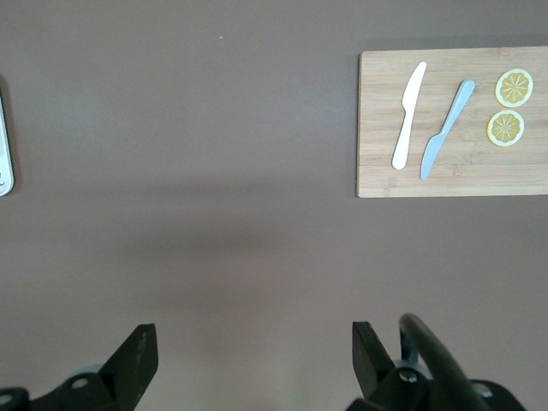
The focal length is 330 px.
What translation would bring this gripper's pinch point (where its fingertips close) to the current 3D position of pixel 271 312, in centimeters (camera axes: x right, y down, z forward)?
(0.3, 14.0, 46.0)

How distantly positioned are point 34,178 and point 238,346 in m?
0.486

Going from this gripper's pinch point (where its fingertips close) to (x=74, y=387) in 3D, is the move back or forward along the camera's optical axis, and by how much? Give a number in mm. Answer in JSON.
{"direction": "back", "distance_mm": 63}

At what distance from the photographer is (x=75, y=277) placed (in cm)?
62.3

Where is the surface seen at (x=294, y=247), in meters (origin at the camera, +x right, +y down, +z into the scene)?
(0.034, 0.072, 0.599)

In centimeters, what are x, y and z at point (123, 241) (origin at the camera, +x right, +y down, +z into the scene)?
(-28.0, 6.4, 60.7)

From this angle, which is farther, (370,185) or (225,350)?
(225,350)

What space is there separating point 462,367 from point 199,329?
514 millimetres

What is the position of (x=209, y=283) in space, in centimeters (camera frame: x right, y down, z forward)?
(-12.4, 14.3, 61.7)

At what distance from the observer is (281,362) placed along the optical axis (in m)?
0.643

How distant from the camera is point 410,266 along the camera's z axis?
0.600 m

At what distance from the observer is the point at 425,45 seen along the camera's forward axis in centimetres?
53.1

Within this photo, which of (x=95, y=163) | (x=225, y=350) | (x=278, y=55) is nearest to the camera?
(x=278, y=55)

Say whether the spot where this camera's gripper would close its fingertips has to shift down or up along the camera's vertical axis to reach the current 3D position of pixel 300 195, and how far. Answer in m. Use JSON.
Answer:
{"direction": "up", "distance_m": 0.079}

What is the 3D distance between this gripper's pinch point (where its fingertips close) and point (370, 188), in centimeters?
44.7

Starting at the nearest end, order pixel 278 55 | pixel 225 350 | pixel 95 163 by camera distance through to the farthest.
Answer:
pixel 278 55 < pixel 95 163 < pixel 225 350

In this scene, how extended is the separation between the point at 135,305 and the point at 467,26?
2.468 feet

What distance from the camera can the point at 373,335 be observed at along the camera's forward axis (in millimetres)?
130

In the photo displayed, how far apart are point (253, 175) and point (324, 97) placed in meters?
0.178

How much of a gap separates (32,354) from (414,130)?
2.748 feet

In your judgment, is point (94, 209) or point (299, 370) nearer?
point (94, 209)

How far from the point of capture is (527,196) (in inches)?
22.45

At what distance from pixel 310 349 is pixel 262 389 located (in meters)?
0.129

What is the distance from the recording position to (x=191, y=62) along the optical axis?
1.791ft

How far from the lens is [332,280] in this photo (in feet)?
1.996

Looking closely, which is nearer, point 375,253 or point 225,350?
point 375,253

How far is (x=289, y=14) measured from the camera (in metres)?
0.528
